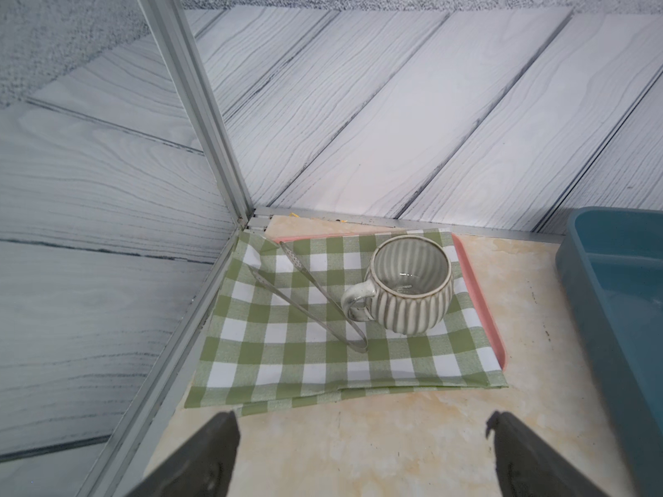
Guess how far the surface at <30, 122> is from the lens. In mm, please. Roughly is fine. ~253 mm
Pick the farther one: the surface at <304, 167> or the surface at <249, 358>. the surface at <304, 167>
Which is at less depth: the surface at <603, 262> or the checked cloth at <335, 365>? the checked cloth at <335, 365>
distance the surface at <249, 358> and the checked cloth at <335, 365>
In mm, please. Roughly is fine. ~92 mm
